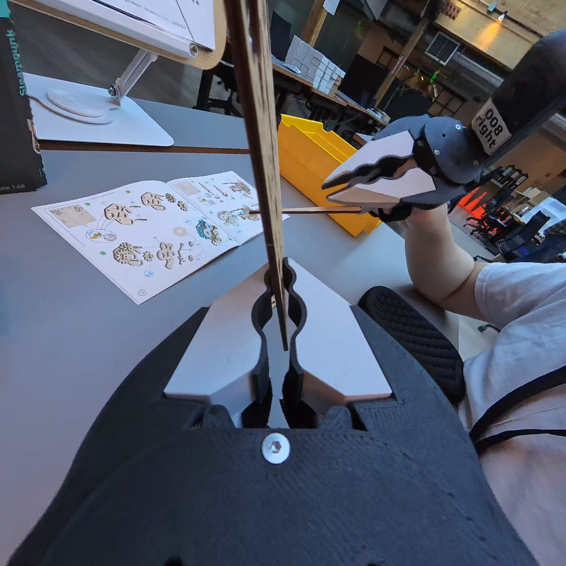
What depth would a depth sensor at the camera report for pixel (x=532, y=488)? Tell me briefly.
The range from the camera to pixel (x=532, y=488) is 8.2 inches.
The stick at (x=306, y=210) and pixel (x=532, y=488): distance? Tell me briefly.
From the stick at (x=306, y=210) to pixel (x=532, y=488) it is 12.8 inches.
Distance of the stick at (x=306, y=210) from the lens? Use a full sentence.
In camera coordinates, the stick at (x=306, y=210) has a depth of 10.1 inches.
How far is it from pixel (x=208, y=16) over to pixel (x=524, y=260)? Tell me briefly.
As the crow flies, pixel (x=208, y=16) to pixel (x=524, y=260) is 172.3 inches.
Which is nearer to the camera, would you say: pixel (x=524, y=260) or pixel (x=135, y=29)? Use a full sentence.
Of pixel (x=524, y=260) and pixel (x=135, y=29), the camera is closer to pixel (x=135, y=29).
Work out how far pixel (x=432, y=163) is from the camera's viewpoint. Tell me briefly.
The picture puts pixel (x=432, y=163) at a depth of 9.0 inches.
